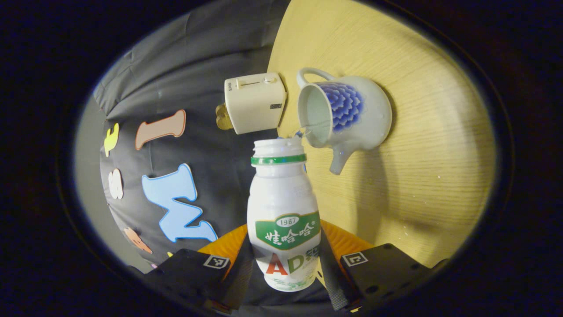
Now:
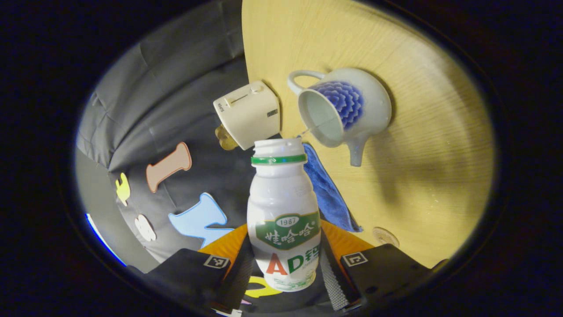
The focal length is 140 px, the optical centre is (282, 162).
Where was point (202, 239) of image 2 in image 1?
[166, 210]
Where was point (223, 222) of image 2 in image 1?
[192, 198]
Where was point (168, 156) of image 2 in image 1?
[164, 119]
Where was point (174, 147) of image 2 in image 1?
[173, 112]
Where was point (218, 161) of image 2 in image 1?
[208, 138]
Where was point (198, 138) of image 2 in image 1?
[198, 110]
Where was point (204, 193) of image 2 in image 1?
[184, 164]
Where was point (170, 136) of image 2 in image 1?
[174, 101]
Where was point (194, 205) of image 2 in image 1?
[170, 173]
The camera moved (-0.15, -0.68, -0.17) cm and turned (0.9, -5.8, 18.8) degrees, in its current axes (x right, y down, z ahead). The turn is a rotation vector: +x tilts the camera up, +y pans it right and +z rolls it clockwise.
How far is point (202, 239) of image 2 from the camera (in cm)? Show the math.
Match in image 1: (166, 210)
Lens distortion: too large to triangulate
Estimated depth ≈ 48.3 cm
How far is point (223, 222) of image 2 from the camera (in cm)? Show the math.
Match in image 1: (192, 198)
Lens distortion: too large to triangulate
Estimated depth ≈ 51.4 cm
